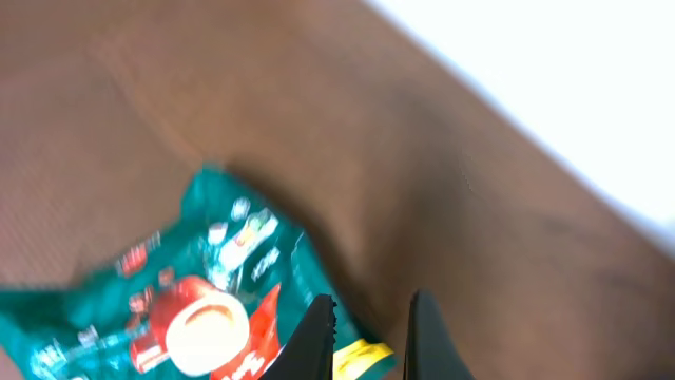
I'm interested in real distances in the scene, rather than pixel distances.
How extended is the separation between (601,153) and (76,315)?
533 mm

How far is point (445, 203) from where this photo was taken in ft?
1.286

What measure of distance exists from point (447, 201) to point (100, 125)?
0.388 m

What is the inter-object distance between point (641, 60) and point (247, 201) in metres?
0.386

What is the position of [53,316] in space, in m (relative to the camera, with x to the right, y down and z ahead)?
(-0.187, 0.082, 0.221)

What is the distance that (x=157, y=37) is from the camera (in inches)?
16.34

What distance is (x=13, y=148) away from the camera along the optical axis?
0.335m

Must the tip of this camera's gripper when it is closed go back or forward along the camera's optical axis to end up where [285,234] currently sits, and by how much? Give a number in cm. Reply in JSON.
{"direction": "forward", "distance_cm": 17.3}

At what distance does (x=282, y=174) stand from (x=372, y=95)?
159 mm

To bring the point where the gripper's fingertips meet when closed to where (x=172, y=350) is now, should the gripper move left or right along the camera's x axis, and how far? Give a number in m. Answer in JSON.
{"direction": "left", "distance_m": 0.110}

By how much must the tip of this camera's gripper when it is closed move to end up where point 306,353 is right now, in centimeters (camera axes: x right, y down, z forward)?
(-0.5, -0.5, -3.6)

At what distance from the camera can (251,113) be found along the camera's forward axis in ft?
1.299

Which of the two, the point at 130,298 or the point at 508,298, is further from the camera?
the point at 508,298

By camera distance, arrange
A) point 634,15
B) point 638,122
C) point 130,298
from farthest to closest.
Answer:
1. point 638,122
2. point 634,15
3. point 130,298

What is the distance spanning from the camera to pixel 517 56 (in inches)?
15.91

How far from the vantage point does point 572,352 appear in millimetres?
349

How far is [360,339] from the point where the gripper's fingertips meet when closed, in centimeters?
16.9

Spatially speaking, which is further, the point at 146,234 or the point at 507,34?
the point at 507,34

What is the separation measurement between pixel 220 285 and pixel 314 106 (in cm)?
24.7

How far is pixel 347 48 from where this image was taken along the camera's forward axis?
1.504ft

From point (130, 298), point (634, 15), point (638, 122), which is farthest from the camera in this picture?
point (638, 122)

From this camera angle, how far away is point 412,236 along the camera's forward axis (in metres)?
0.370

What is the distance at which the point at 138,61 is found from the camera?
0.397 meters

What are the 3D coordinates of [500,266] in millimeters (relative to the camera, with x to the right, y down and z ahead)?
(175, 83, 373)

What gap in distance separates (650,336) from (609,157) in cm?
20.1

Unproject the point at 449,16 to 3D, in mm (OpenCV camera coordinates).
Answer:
(139, -221, 432)

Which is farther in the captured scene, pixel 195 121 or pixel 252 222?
pixel 195 121
